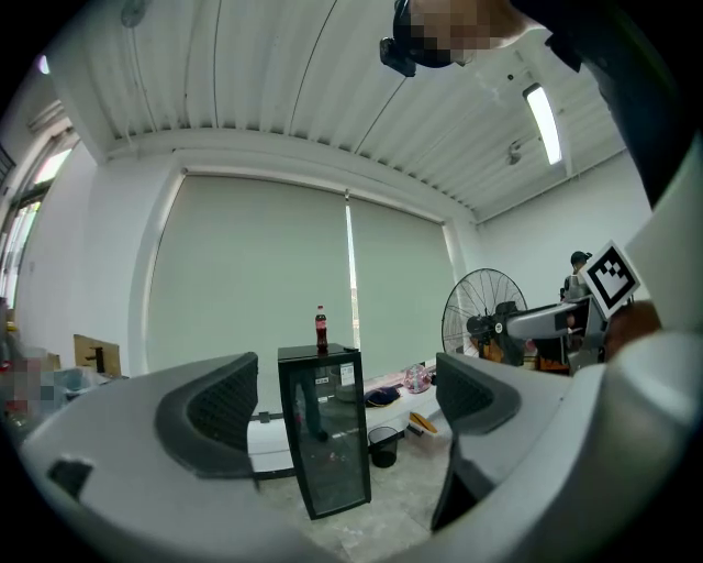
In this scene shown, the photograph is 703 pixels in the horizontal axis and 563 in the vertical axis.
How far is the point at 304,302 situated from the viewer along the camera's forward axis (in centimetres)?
126.7

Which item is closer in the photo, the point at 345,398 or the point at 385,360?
the point at 345,398

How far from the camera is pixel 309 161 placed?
1334 millimetres

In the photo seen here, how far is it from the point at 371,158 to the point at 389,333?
1.890m

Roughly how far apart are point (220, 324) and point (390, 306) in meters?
1.457

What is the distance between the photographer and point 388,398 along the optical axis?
1.228 meters

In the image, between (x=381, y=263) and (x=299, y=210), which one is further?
(x=381, y=263)

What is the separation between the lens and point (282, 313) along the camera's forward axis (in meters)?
1.177

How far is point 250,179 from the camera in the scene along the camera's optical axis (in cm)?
126.4

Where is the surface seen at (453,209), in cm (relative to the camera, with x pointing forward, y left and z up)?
(230.8, -162.4, 112.0)

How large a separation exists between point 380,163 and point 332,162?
2.032 feet

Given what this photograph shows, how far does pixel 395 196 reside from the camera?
1.851m

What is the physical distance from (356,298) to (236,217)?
1.242 meters

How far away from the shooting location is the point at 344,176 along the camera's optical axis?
60.01 inches

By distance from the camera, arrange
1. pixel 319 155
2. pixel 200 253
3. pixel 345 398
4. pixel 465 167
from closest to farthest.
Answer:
pixel 345 398, pixel 200 253, pixel 319 155, pixel 465 167

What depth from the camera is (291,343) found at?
1.155m

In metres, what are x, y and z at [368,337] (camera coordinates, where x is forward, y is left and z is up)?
(1.433, -0.148, -0.521)

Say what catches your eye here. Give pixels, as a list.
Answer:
- fridge [323, 440]
